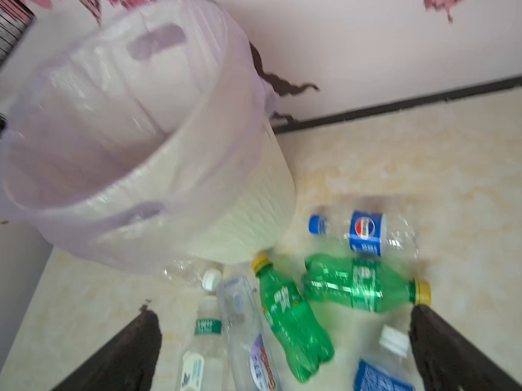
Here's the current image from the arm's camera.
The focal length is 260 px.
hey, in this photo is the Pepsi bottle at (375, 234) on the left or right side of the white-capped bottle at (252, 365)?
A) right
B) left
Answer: A) right
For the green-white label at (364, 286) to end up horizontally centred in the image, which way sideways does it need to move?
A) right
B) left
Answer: B) left
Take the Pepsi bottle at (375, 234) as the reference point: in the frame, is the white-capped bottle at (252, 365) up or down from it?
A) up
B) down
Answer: B) down
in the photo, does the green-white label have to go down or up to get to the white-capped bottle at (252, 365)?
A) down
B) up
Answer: A) down
